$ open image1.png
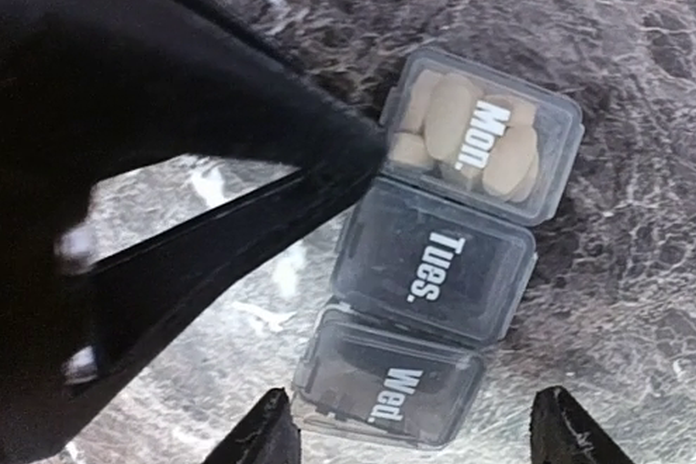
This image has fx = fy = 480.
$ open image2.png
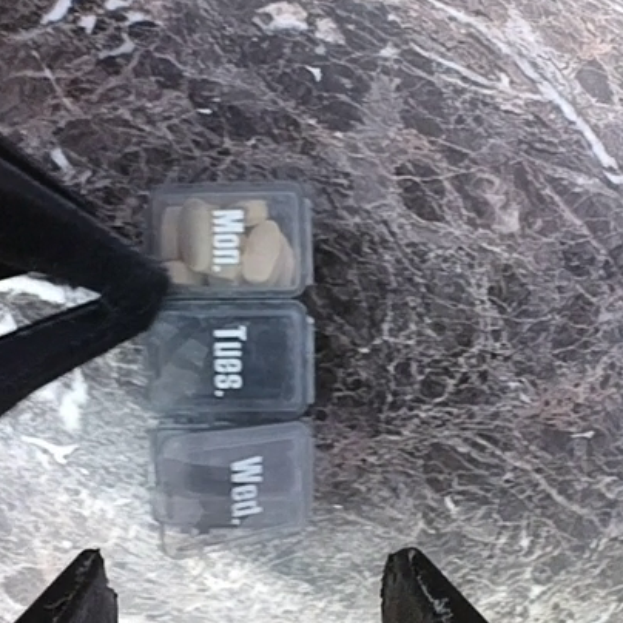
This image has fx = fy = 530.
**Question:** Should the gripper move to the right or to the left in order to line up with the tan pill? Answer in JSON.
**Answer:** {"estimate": "left"}

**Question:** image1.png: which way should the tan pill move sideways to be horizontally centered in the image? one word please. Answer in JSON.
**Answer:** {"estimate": "left"}

